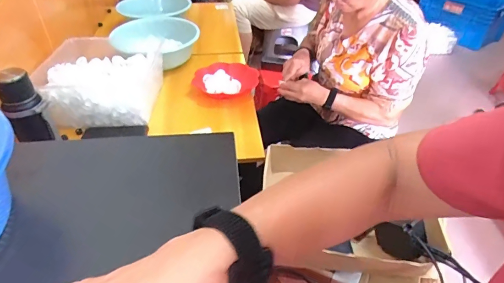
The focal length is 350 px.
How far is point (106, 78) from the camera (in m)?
0.963
